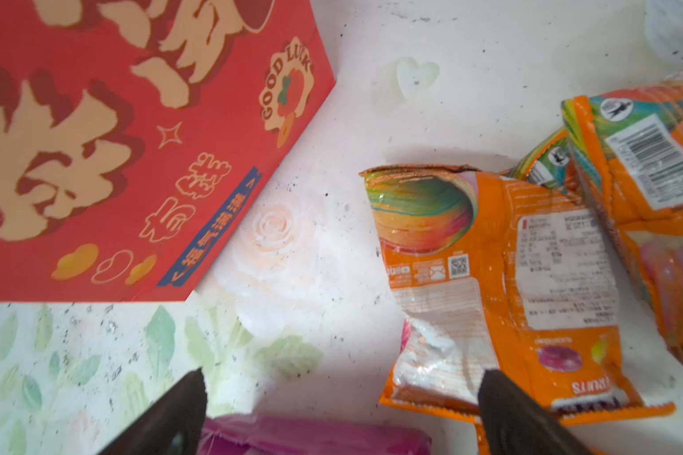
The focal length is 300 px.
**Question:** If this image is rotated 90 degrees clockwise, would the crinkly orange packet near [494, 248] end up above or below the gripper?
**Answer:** below

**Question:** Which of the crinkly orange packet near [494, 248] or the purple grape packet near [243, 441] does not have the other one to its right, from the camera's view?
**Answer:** the crinkly orange packet

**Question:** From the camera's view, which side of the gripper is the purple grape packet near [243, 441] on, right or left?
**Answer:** left

